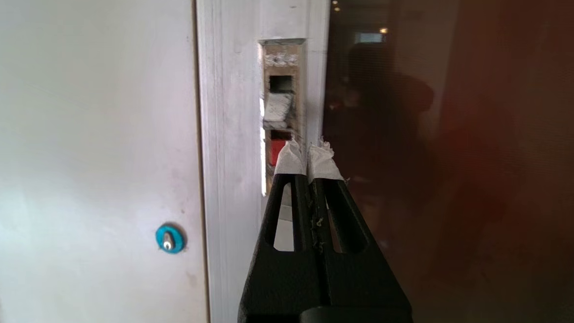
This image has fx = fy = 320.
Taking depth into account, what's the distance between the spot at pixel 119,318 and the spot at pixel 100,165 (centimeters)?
Best guess: 28.9 cm.

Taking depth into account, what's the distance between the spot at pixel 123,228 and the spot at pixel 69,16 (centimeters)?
Best guess: 32.3 cm.

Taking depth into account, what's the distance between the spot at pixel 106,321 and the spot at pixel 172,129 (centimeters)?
Best guess: 40.1 cm.

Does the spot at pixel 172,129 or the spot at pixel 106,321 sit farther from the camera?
The spot at pixel 106,321 is the farther one.

